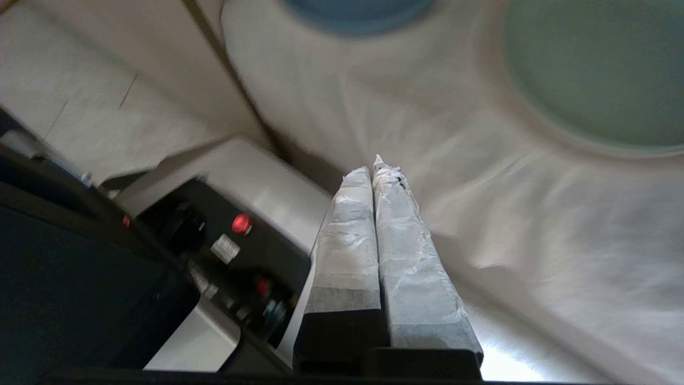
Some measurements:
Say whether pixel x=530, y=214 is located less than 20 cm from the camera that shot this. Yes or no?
no
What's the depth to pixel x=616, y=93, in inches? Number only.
11.4
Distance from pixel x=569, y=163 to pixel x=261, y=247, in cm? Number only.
42.7
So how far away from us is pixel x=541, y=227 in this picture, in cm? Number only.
30.1
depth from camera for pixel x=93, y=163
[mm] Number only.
961
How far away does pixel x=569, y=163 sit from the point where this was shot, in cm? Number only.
27.1
